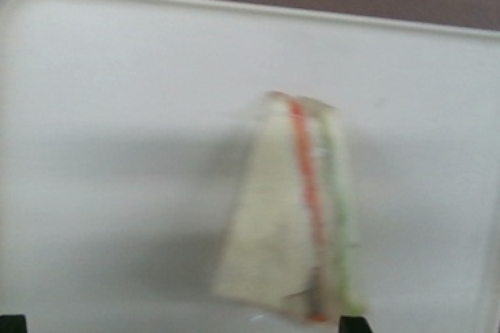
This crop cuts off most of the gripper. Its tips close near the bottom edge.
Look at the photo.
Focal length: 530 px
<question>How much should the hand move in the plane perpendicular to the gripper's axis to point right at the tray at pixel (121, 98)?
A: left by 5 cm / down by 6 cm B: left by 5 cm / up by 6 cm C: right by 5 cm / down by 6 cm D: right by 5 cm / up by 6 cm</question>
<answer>B</answer>
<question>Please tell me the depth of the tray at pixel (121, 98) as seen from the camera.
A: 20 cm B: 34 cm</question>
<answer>B</answer>
